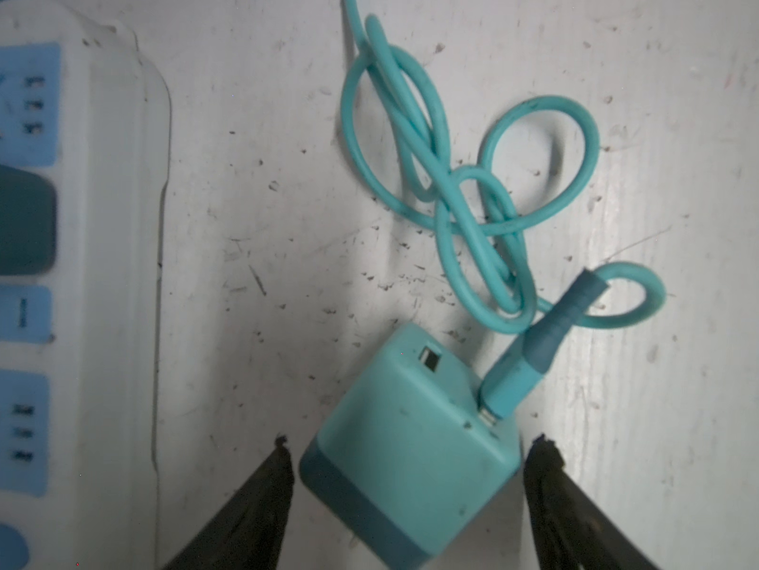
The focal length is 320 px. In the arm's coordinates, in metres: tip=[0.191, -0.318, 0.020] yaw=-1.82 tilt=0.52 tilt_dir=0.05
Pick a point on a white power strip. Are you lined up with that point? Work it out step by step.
White power strip: pixel (54, 373)
Spot straight below the gripper: (402, 463)
Gap right in the picture ~ -0.098 m
Gap up in the picture ~ 0.026 m
Picture right, in the arm's axes = (cos(yaw), sin(yaw)) = (cos(-1.82), sin(-1.82)) = (-0.247, -0.969)
Picture up, in the arm's axes = (-sin(yaw), cos(yaw)) = (0.969, -0.247)
Move = gap right * picture right + gap up * picture up = -0.098 * (-0.247, -0.969) + 0.026 * (0.969, -0.247) = (0.049, 0.089) m
Target = tip + move = (0.191, -0.318) + (0.049, 0.089) = (0.240, -0.229) m
Distance to move = sqrt(0.049**2 + 0.089**2) = 0.102 m
Lined up (within 0.02 m)? 0.102 >= 0.02, so no
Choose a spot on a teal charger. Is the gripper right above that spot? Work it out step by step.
Teal charger: pixel (405, 464)
Spot straight below the gripper: (402, 463)
Gap right in the picture ~ 0.005 m
Gap up in the picture ~ 0.009 m
Picture right, in the arm's axes = (cos(yaw), sin(yaw)) = (cos(-1.82), sin(-1.82)) = (-0.247, -0.969)
Picture up, in the arm's axes = (-sin(yaw), cos(yaw)) = (0.969, -0.247)
Move = gap right * picture right + gap up * picture up = 0.005 * (-0.247, -0.969) + 0.009 * (0.969, -0.247) = (0.007, -0.007) m
Target = tip + move = (0.191, -0.318) + (0.007, -0.007) = (0.198, -0.325) m
Distance to move = sqrt(0.007**2 + (-0.007)**2) = 0.010 m
Lined up (within 0.02 m)? 0.010 < 0.02, so yes
